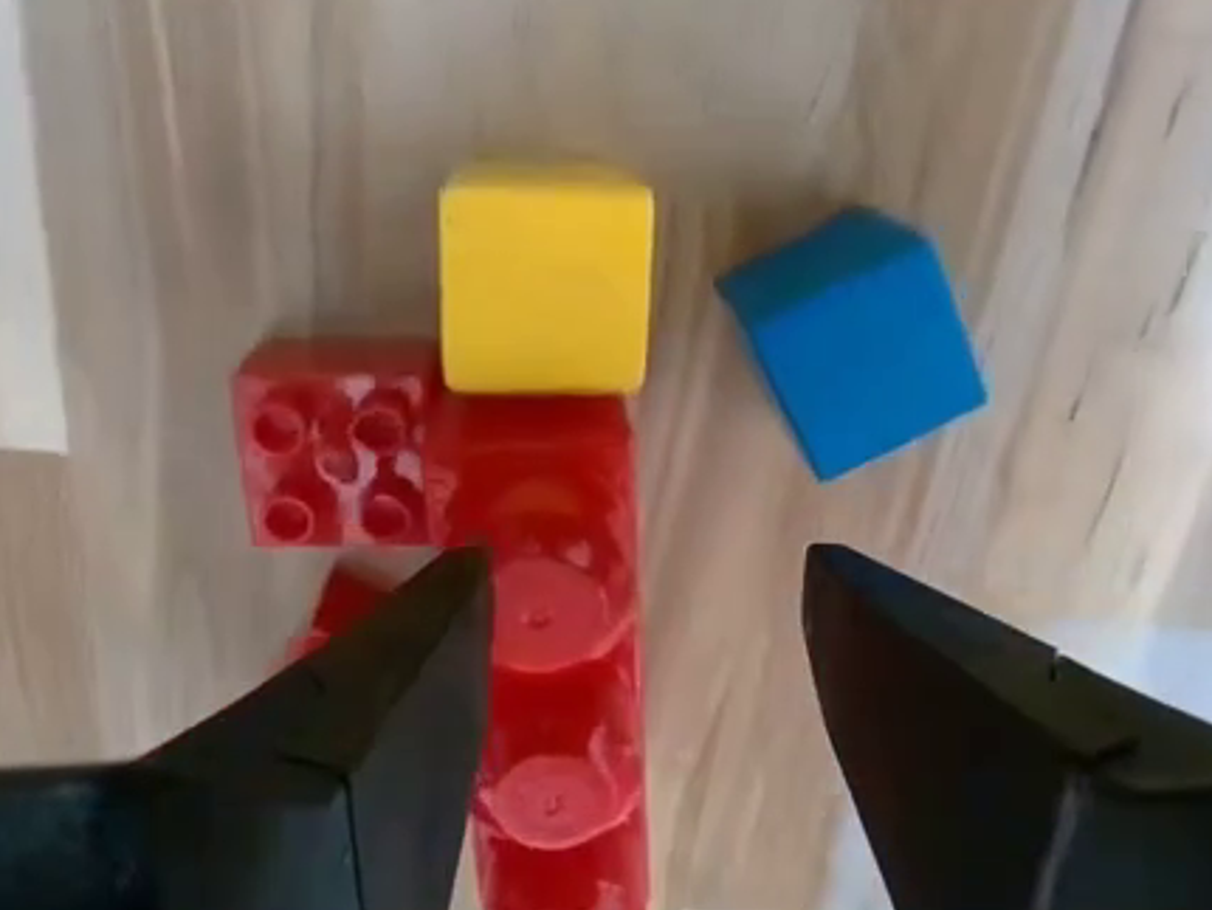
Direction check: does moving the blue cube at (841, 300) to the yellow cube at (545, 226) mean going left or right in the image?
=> Left
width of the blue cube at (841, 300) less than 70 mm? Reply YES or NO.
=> YES
